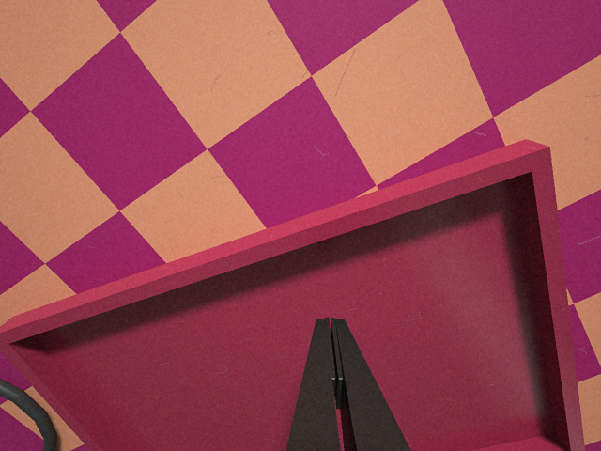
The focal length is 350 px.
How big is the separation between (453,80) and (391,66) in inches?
0.90

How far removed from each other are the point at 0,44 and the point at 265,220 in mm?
114

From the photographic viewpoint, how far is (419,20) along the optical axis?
11.9cm

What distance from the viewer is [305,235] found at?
0.14 m

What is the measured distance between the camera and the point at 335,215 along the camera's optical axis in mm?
136

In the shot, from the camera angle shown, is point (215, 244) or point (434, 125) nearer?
point (434, 125)

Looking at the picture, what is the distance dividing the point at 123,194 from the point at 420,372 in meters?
0.16

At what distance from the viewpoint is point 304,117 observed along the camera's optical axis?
133 millimetres

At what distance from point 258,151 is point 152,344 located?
111 millimetres

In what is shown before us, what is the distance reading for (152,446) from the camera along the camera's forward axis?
0.676 ft

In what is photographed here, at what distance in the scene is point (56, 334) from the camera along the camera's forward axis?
0.17m

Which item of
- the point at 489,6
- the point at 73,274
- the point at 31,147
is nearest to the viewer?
the point at 489,6

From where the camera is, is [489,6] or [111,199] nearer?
[489,6]

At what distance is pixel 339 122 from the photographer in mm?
133

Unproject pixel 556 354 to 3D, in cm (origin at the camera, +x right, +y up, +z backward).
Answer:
(11.2, -5.7, -15.5)

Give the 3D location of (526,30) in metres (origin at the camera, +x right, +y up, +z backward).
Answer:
(0.076, 0.066, -0.119)

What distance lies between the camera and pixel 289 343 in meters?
0.17

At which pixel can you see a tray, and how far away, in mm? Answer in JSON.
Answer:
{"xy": [401, 290], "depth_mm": 158}
